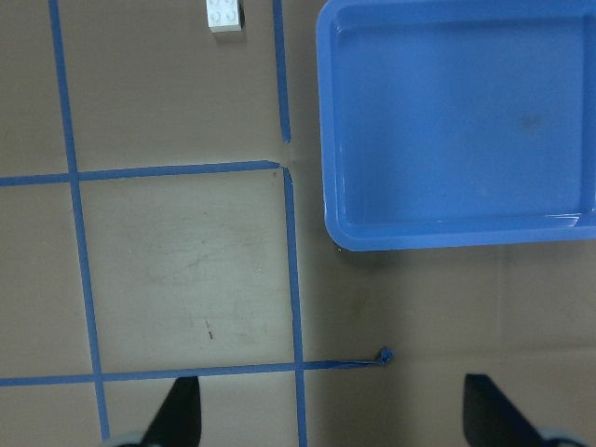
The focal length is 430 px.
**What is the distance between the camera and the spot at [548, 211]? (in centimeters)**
48.9 cm

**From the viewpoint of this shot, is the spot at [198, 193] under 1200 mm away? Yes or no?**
yes

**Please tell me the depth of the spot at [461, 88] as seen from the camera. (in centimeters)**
47.2 cm

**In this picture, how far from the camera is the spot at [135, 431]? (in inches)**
20.4 in

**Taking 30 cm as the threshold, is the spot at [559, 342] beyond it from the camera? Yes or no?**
yes

